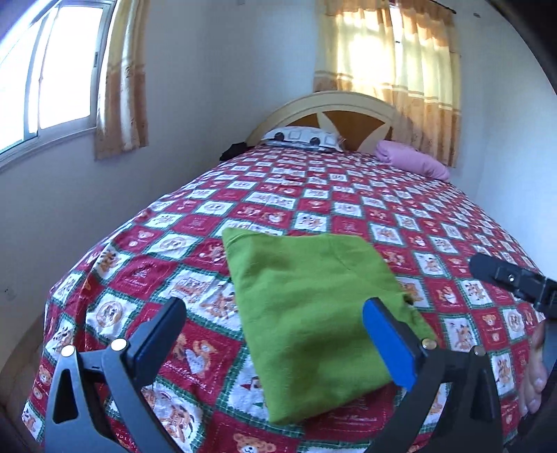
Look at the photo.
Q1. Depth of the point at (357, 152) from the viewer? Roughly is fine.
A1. 1.6 m

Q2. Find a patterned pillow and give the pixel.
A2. (299, 138)

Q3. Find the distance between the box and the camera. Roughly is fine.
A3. box not found

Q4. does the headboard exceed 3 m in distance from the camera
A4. no

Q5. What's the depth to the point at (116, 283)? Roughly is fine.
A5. 0.3 m

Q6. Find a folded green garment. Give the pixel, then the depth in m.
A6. (313, 313), 0.2 m

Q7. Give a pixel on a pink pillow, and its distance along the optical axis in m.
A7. (411, 161), 1.2 m

